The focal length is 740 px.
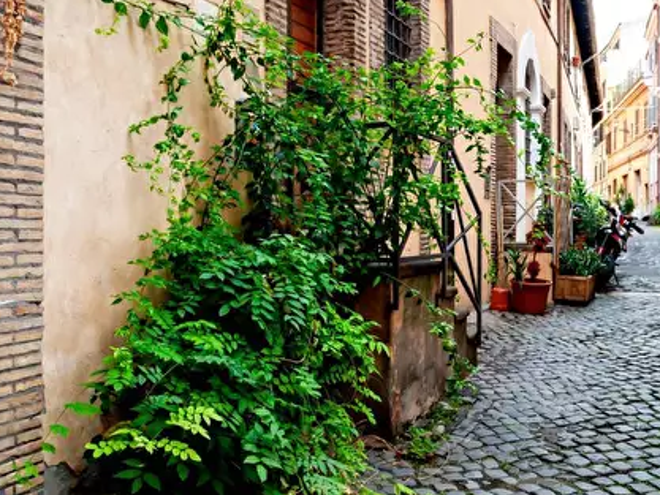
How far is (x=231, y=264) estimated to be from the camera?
3735 mm

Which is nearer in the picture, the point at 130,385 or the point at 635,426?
the point at 130,385

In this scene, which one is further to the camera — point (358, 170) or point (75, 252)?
point (358, 170)

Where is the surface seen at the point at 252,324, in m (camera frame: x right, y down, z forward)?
(-0.37, 0.38, 3.65)

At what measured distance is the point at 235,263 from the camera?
375 centimetres

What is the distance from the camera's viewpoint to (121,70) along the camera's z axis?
12.6ft

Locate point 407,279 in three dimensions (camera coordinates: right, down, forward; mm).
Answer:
(544, 213, 5068)

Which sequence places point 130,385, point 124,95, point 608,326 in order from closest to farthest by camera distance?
point 130,385, point 124,95, point 608,326

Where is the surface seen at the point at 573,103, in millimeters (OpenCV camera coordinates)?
(7233, -4272, 21286)

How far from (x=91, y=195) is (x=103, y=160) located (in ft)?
0.65

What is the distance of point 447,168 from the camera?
5.23 metres

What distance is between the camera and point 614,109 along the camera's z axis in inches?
1797

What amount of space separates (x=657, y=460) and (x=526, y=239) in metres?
7.83

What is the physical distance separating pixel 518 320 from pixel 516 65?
4.84m

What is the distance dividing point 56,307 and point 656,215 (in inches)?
1159

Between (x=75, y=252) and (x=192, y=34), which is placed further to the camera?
(x=192, y=34)

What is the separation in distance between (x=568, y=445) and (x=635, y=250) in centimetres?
1470

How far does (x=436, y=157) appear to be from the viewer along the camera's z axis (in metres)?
5.36

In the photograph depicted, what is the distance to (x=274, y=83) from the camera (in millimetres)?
4505

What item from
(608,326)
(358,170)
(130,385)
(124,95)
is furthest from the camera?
(608,326)

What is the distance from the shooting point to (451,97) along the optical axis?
198 inches

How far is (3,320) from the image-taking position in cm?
315

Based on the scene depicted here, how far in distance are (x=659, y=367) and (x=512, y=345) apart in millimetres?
1539
